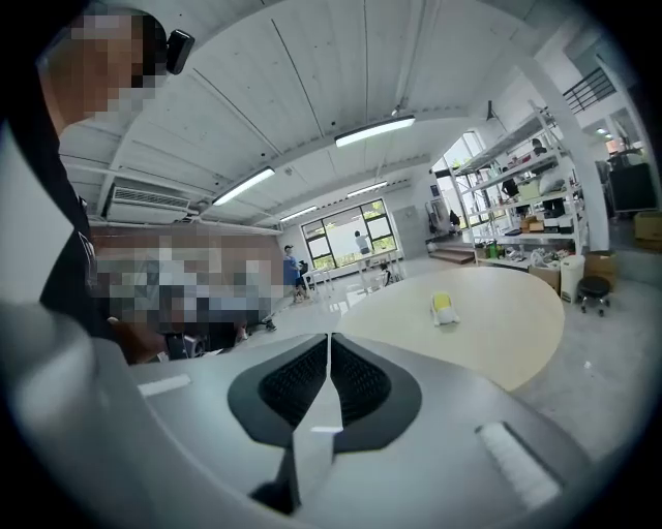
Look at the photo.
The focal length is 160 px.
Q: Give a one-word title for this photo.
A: Workshop
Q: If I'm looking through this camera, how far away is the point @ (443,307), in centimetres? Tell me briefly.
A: Roughly 51 cm from the viewpoint.
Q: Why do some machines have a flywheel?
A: A flywheel stores rotational energy and helps keep the machine's speed steady.
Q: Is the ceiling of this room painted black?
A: No, it's white.
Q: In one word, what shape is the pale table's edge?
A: Rounded
